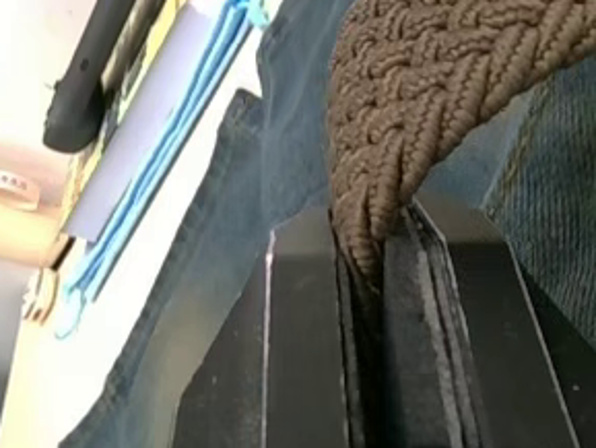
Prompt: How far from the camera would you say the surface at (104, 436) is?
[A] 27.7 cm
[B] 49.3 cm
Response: [B]

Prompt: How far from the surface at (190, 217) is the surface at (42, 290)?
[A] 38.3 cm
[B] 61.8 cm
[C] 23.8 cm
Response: [A]

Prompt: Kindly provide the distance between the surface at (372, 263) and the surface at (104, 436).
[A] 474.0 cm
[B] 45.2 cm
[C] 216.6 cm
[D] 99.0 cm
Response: [B]

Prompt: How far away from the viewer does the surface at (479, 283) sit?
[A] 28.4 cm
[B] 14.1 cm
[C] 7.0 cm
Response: [C]

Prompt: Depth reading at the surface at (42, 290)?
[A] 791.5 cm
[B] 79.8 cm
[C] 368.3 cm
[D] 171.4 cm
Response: [B]

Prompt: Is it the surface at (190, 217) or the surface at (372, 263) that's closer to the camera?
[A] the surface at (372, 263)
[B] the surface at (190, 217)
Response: [A]

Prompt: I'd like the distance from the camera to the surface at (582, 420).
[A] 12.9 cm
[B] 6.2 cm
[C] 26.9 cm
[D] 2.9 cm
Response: [B]

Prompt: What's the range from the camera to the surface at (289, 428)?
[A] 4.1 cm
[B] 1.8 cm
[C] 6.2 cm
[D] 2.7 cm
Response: [C]

